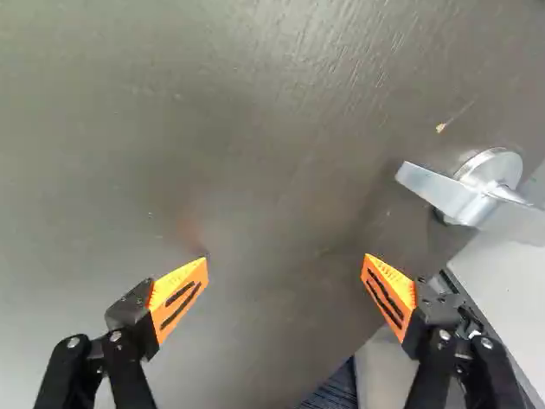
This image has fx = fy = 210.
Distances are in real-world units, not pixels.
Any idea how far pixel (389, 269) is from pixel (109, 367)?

About 17.0 cm.

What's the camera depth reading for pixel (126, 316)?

About 10.3 cm.

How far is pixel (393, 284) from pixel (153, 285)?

About 15.6 cm.

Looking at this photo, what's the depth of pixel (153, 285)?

About 13.2 cm.

